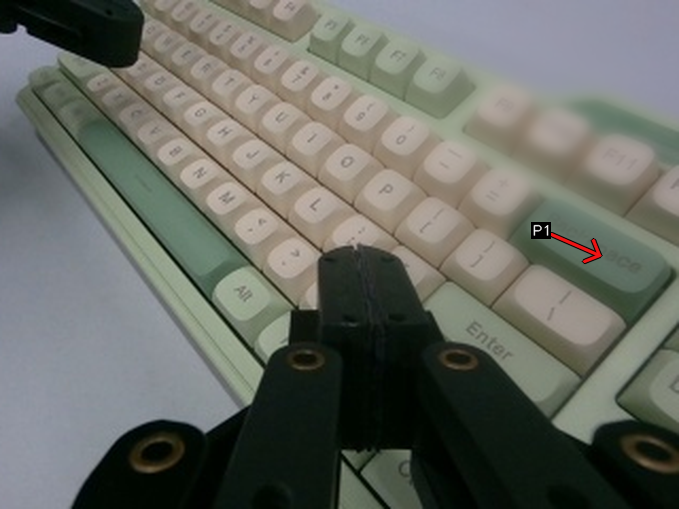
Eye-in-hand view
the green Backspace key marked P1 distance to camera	12 cm
